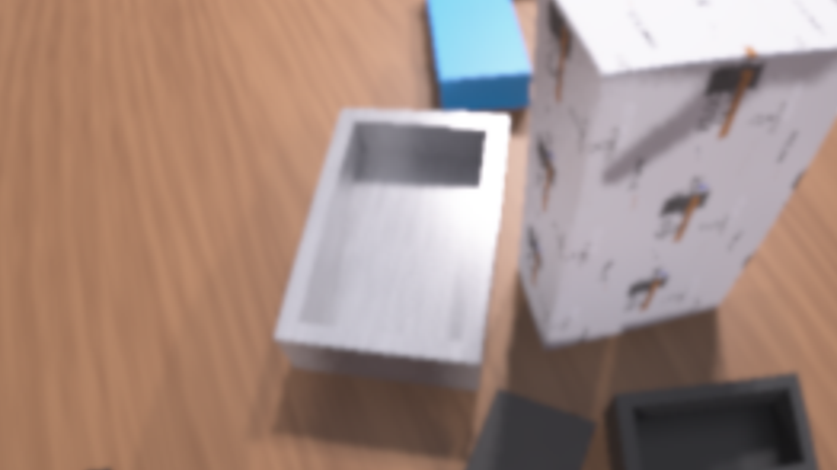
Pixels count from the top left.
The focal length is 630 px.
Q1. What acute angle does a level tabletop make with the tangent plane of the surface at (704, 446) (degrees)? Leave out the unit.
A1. 0

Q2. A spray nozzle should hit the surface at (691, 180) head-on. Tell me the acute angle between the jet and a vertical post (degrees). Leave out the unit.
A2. 90

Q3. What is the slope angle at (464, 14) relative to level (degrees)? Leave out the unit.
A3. 0

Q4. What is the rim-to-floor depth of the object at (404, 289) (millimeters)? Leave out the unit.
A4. 25

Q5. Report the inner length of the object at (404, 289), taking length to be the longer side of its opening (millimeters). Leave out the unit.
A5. 119

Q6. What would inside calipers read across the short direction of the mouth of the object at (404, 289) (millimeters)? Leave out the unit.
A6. 72

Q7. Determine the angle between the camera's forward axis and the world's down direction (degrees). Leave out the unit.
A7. 34

